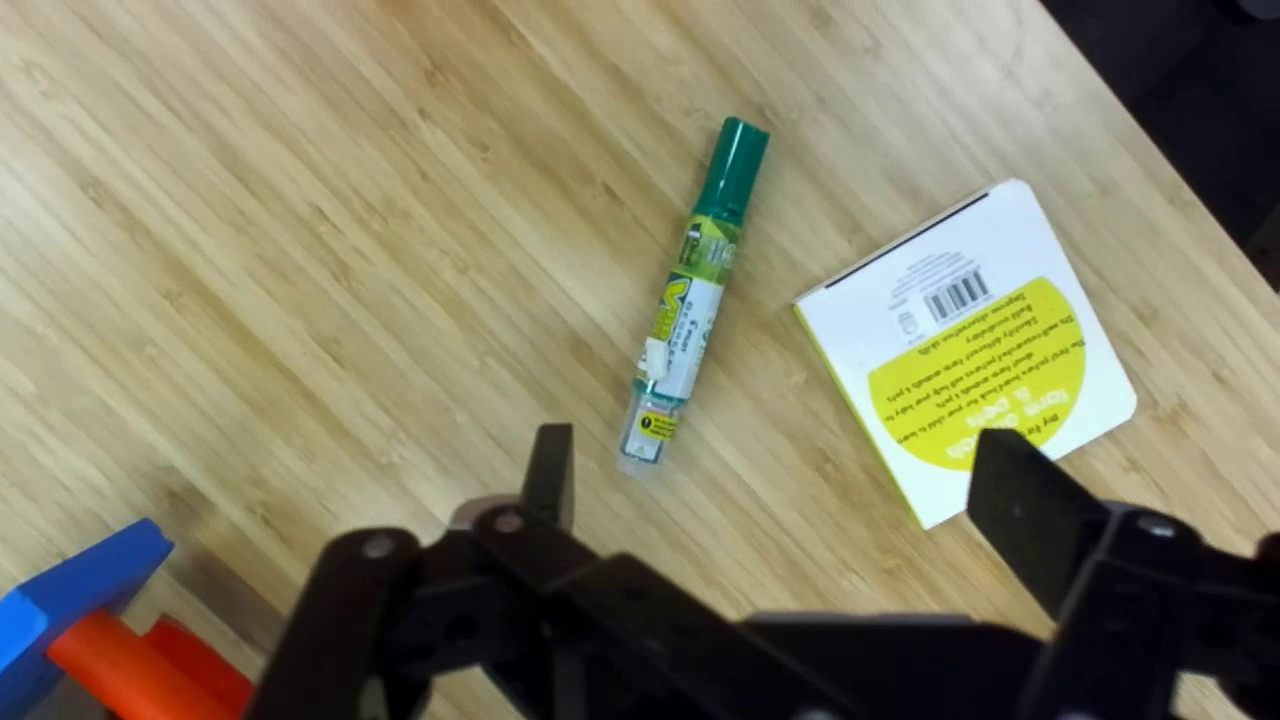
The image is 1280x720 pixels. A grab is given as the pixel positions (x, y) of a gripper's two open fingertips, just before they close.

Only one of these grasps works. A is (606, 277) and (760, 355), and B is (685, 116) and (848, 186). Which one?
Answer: A

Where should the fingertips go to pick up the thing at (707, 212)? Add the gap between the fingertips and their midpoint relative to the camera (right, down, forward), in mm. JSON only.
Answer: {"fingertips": [[633, 285], [741, 322]], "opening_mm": 43, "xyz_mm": [18, -22, 275]}

